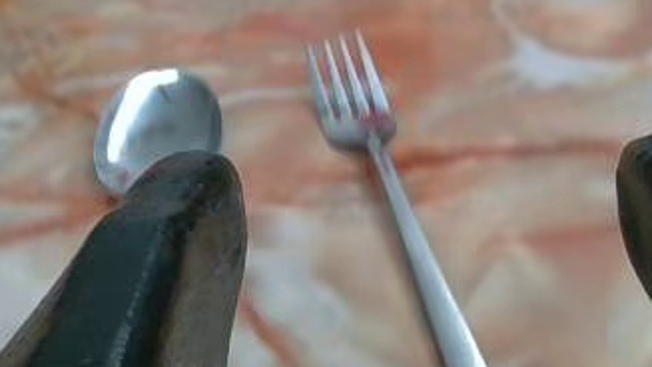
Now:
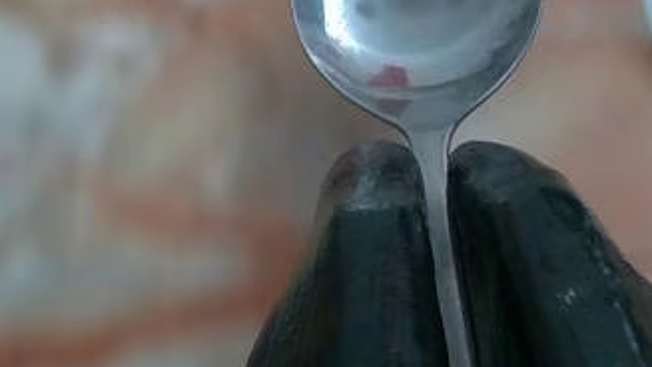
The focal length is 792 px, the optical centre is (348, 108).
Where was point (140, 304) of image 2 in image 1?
[1, 229]
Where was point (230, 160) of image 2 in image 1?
[66, 166]
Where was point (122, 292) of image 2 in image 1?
out of view
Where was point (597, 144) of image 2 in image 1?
[269, 148]
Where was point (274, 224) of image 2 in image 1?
[84, 191]
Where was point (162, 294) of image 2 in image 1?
[14, 224]
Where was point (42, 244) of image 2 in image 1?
out of view
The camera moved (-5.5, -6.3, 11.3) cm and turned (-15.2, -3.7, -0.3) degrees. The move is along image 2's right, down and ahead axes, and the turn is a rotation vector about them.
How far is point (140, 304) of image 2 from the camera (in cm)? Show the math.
Match in image 1: (1, 229)
Lens distortion: small
With the camera's turn undone = (1, 229) rotated by (15.2, 3.7, 0.3) degrees = (62, 15)
Shift in y = 15 - 304 = -289 px
Pixels from centre = 15 - 108 = -93 px
Depth = (focal length * move down - pixels from centre * move ahead) / shift = (792 * (-6.3) - (-93) * 11.3) / (-289) = (-4989.6 - (-1050.9)) / (-289) = -3938.7 / (-289) = 13.6 cm
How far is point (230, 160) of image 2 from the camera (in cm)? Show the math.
Match in image 1: (66, 166)
Lens distortion: small
With the camera's turn undone = (66, 166) rotated by (15.2, 3.7, 0.3) degrees = (119, -47)
Shift in y = -47 - 160 = -207 px
Pixels from centre = -47 - 108 = -155 px
Depth = (focal length * move down - pixels from centre * move ahead) / shift = (792 * (-6.3) - (-155) * 11.3) / (-207) = (-4989.6 - (-1751.5)) / (-207) = -3238.1 / (-207) = 15.6 cm
